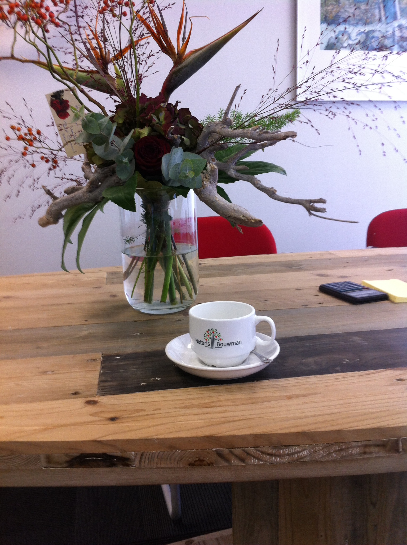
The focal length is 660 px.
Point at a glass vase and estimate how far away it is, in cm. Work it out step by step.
Location: (160, 251)
Edge pixels: (160, 313), (161, 189)
Apparent size = √((161 − 160)² + (313 − 189)²) = 124 px
True size ≈ 21.8 cm
Distance = focal length × true size ÷ apparent size = 660 × 21.8 ÷ 124 = 116.0 cm
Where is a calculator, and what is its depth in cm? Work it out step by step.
Location: (353, 292)
Edge pixels: (319, 286), (388, 298)
Apparent size = √((388 − 319)² + (298 − 286)²) = 70 px
True size ≈ 13.2 cm
Distance = focal length × true size ÷ apparent size = 660 × 13.2 ÷ 70 = 124.5 cm
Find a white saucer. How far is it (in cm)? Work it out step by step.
Location: (217, 373)
Edge pixels: (168, 357), (273, 359)
Apparent size = √((273 − 168)² + (359 − 357)²) = 105 px
True size ≈ 14.7 cm
Distance = focal length × true size ÷ apparent size = 660 × 14.7 ÷ 105 = 92.4 cm
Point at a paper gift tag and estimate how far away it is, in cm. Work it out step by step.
Location: (66, 120)
Edge pixels: (58, 91), (75, 154)
Apparent size = √((75 − 58)² + (154 − 91)²) = 65 px
True size ≈ 11.0 cm
Distance = focal length × true size ÷ apparent size = 660 × 11.0 ÷ 65 = 111.7 cm
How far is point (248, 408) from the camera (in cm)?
83.8
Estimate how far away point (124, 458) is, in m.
0.788
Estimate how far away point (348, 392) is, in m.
0.864
